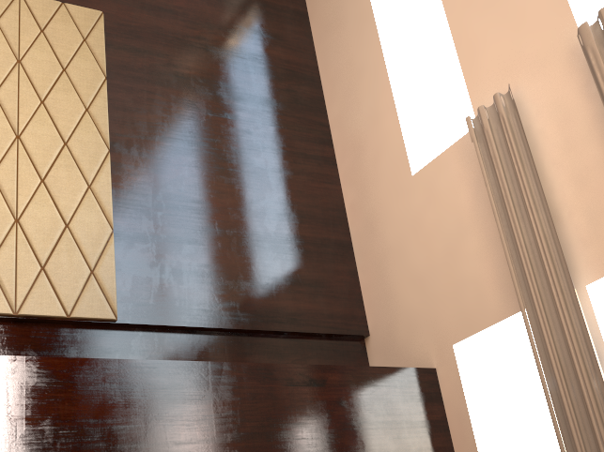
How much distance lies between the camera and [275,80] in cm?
654

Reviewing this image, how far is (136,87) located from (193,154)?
2.05ft

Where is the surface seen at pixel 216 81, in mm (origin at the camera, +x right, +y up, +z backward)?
(-645, 1094, -6216)

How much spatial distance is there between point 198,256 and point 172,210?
36 cm

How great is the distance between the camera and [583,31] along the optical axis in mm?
4392

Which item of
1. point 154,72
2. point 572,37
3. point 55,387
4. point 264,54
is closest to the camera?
point 55,387

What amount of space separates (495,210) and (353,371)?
125cm

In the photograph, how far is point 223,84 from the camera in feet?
20.4

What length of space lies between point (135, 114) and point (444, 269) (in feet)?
7.63

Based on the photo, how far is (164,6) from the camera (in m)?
6.28

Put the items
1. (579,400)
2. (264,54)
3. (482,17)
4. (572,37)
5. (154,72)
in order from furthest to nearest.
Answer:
(264,54)
(154,72)
(482,17)
(572,37)
(579,400)

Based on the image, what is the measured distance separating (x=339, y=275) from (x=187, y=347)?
52.4 inches

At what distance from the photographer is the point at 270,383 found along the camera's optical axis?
15.2ft

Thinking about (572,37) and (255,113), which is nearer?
(572,37)

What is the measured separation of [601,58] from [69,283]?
3183 mm

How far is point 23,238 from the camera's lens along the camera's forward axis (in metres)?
4.84

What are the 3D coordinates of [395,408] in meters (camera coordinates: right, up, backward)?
(0.55, -1.07, -4.99)

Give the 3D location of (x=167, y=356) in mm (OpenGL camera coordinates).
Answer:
(-824, -801, -5102)

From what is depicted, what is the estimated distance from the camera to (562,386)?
14.2ft

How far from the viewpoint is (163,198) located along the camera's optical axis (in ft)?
18.1

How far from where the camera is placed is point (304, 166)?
630 cm

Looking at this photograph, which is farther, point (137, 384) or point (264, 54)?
point (264, 54)

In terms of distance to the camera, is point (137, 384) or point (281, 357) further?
point (281, 357)
